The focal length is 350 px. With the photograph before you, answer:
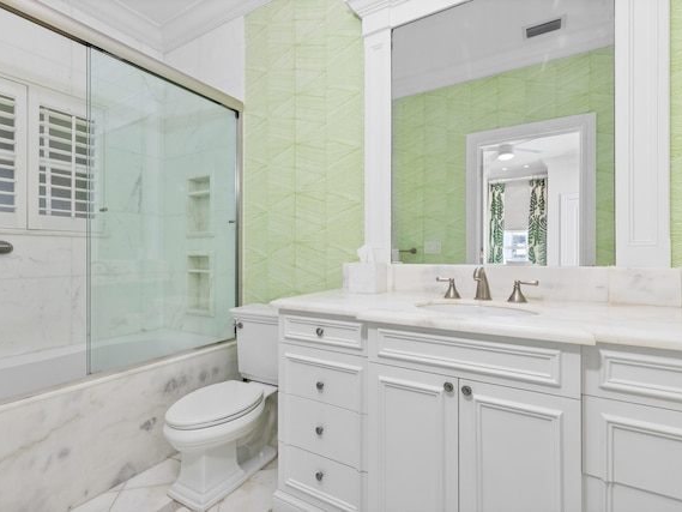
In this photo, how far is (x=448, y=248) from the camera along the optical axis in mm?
1595

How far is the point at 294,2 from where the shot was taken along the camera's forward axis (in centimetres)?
205

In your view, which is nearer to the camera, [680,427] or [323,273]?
[680,427]

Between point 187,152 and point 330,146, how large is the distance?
3.06 feet

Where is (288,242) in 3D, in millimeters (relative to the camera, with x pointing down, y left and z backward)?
(-77, 312, -2077)

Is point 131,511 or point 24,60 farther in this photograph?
point 24,60

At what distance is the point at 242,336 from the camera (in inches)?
74.7

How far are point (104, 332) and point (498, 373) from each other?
72.1 inches

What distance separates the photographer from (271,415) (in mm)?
1931

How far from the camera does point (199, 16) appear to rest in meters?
2.40

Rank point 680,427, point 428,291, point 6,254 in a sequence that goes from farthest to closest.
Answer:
point 6,254, point 428,291, point 680,427

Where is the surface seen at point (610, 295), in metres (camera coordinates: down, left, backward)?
(0.14, -0.96, -1.25)

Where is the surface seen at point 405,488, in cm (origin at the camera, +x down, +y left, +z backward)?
(72, -20, -109)

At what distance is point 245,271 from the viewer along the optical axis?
2.28 metres

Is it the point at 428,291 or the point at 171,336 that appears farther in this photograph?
the point at 171,336

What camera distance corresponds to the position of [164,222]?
2088 mm

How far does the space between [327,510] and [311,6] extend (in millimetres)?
2438

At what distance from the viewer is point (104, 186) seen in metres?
1.86

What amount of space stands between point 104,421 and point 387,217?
5.13 feet

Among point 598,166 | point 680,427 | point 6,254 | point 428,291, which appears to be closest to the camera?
point 680,427

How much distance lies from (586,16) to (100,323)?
2.54 meters

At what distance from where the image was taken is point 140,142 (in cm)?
203

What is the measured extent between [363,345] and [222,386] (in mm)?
888
